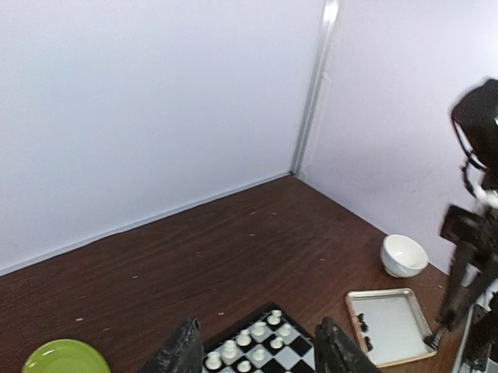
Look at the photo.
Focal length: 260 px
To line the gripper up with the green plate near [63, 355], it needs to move 29 centimeters to the left.
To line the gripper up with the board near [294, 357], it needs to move 6 centimeters to the right.
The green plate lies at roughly 27 centimeters from the camera.
